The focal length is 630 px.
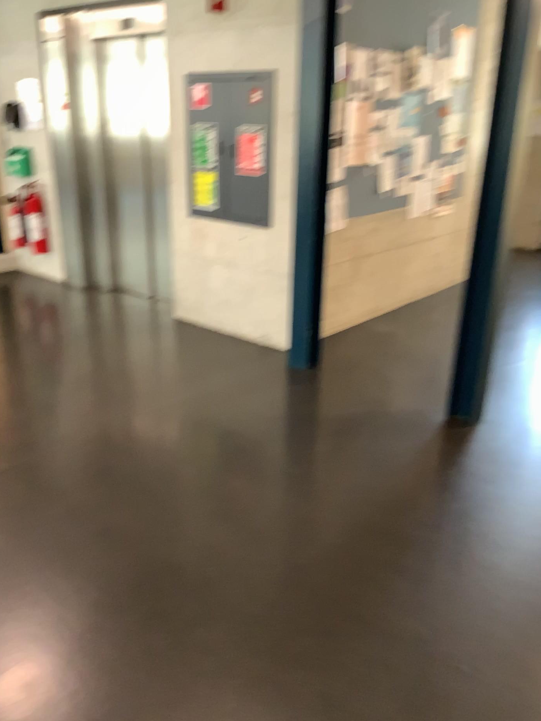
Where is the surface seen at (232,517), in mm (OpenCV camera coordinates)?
(-156, 639, 2556)

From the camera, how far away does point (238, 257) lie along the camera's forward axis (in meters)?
4.50

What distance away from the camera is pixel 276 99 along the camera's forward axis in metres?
3.92

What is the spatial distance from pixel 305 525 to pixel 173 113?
3.34 m

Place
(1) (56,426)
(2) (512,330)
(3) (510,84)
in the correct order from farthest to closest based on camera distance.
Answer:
(2) (512,330) > (1) (56,426) > (3) (510,84)

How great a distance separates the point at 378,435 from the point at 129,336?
7.18ft

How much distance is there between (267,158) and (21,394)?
2126mm

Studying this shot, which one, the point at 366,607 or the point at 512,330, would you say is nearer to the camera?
the point at 366,607

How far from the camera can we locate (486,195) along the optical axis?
10.2ft

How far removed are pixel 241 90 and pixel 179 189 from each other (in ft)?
3.10

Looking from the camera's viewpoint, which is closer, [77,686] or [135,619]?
[77,686]

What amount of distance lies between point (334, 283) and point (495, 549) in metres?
2.56

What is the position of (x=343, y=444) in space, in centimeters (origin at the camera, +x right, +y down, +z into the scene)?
(36, 42, 313)

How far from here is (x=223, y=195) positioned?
4.43 meters

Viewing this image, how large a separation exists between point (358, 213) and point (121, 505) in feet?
9.51

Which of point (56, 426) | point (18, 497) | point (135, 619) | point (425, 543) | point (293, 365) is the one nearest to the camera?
point (135, 619)

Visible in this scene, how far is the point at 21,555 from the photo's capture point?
2.29 meters

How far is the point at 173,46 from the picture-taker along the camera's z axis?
442 cm

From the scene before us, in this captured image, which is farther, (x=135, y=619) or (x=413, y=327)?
(x=413, y=327)

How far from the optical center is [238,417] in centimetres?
339

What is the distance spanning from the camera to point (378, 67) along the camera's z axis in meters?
4.35

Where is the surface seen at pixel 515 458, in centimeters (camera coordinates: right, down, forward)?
(119, 48, 305)

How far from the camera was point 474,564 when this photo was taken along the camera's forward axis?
232cm
